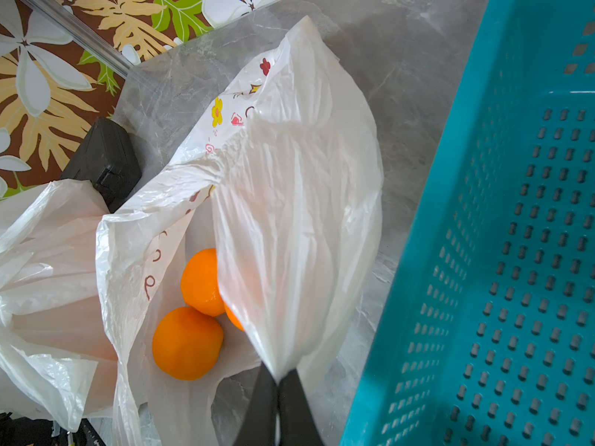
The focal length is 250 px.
[INFO] the orange at (x=188, y=336) width (real): 7.3 centimetres
[INFO] the teal lattice basket observed depth: 17.7 centimetres
